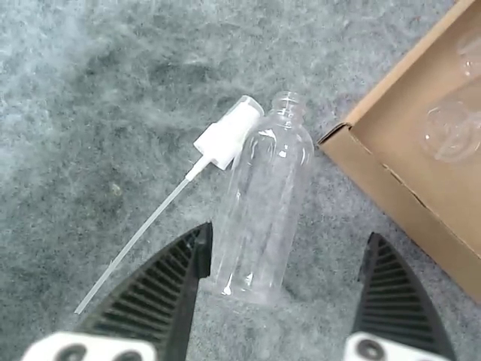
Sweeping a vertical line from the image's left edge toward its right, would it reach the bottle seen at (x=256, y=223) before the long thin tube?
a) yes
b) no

b) no

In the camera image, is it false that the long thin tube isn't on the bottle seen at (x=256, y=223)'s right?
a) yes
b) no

b) no

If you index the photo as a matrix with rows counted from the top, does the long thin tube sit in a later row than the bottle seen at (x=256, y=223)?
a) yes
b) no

a) yes

